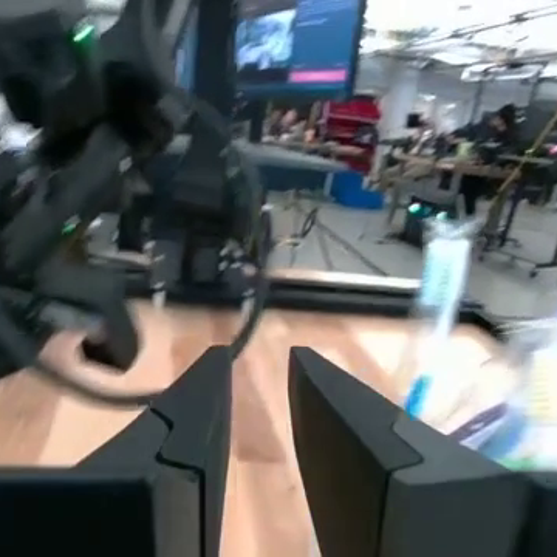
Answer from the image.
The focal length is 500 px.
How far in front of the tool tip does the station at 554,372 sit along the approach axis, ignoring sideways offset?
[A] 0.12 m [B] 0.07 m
[B] 0.07 m
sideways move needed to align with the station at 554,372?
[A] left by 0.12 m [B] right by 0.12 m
[B] right by 0.12 m
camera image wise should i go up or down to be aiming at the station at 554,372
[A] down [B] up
[A] down
